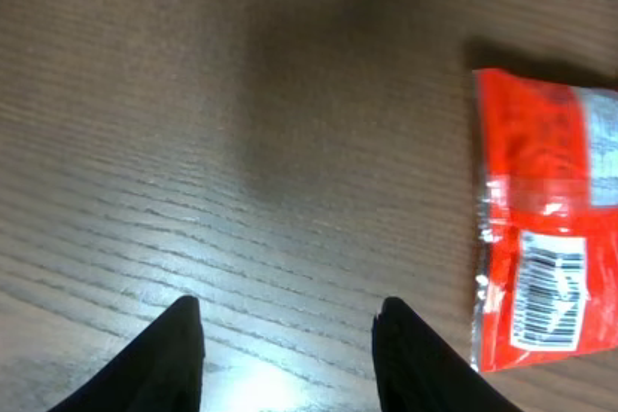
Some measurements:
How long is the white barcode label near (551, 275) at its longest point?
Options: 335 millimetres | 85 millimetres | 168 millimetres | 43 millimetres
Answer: 43 millimetres
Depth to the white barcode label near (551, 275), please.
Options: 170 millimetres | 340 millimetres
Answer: 170 millimetres
